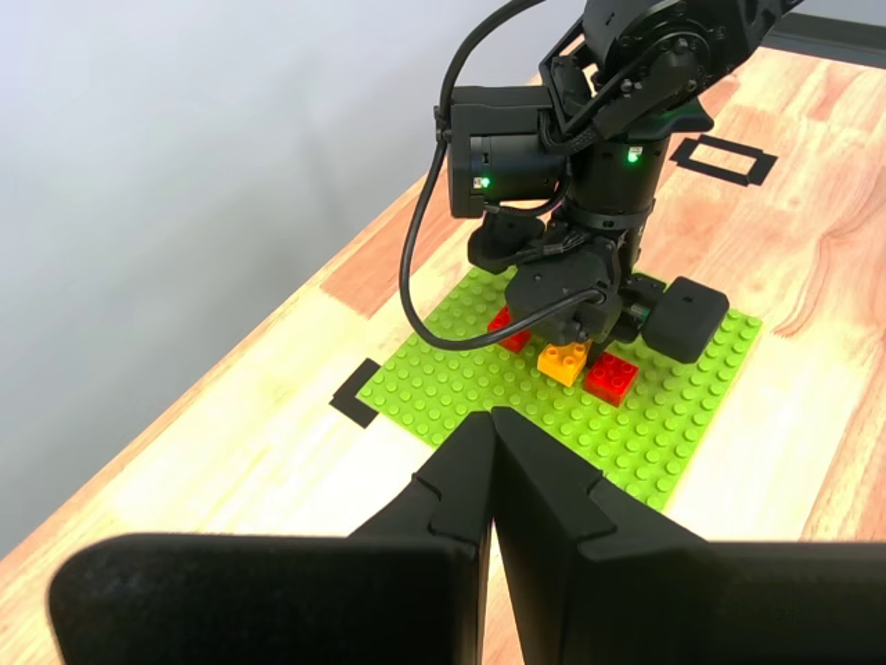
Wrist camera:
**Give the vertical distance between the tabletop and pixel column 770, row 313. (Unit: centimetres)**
It's 0.0 centimetres up.

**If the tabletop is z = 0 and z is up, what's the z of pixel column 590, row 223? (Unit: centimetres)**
It's 16.3 centimetres up.

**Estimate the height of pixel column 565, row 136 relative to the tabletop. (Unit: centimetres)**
Its height is 21.9 centimetres.

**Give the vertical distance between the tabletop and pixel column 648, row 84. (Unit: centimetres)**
It's 25.0 centimetres up.

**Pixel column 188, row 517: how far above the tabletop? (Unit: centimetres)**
Its height is 0.0 centimetres.

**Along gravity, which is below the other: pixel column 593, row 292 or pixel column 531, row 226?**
Pixel column 531, row 226 is lower.

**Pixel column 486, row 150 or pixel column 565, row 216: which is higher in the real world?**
Pixel column 486, row 150 is higher.

